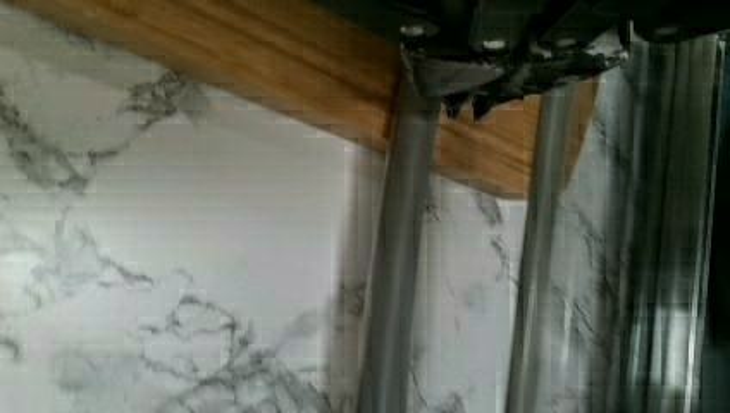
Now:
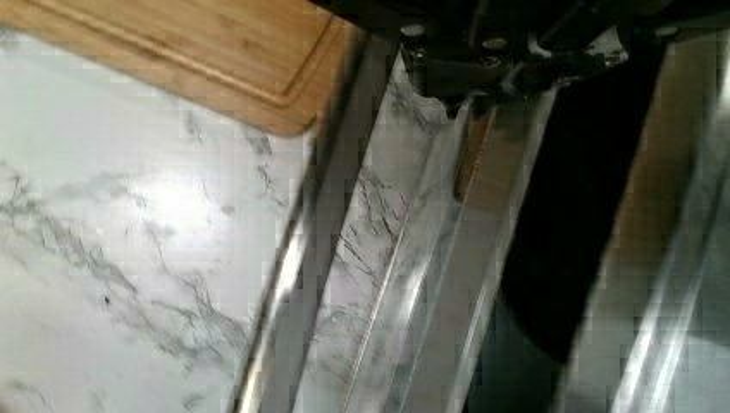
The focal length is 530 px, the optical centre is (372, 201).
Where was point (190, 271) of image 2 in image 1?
[444, 393]
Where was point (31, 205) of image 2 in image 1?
[254, 361]
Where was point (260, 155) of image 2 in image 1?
[493, 226]
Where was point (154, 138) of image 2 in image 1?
hidden
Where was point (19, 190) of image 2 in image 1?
[234, 341]
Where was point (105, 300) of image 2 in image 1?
out of view
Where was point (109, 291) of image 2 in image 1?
out of view
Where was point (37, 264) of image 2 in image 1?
out of view
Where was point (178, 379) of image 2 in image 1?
out of view
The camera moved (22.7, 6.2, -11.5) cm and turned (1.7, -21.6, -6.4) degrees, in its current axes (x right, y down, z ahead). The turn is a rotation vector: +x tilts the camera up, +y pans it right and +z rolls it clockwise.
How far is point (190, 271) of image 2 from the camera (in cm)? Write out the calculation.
Same point in image 1: (444, 393)
Lens distortion: small
With the camera's turn undone = (444, 393) rotated by (-1.7, 21.6, 6.4) degrees = (644, 457)
Disparity in x = 644 - 190 = 454 px
Pixels from centre = 644 - 372 = 272 px
Depth = (focal length × move right - pixels from centre × move ahead) / disparity = (530 × 22.7 - 272 × (-11.5)) / 454 = (12031 - (-3128)) / 454 = 15159 / 454 = 33.4 cm
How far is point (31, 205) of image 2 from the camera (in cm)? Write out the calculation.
Same point in image 1: (254, 361)
Lens distortion: small
With the camera's turn undone = (254, 361) rotated by (-1.7, 21.6, 6.4) degrees = (438, 373)
Disparity in x = 438 - 31 = 407 px
Pixels from centre = 438 - 372 = 66 px
Depth = (focal length × move right - pixels from centre × move ahead) / disparity = (530 × 22.7 - 66 × (-11.5)) / 407 = (12031 - (-759)) / 407 = 12790 / 407 = 31.4 cm
